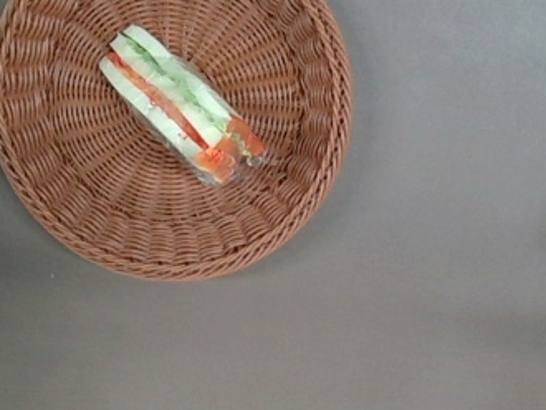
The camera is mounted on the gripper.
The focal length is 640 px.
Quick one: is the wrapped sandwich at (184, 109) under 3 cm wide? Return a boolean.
false
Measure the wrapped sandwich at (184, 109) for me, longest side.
13.9 cm
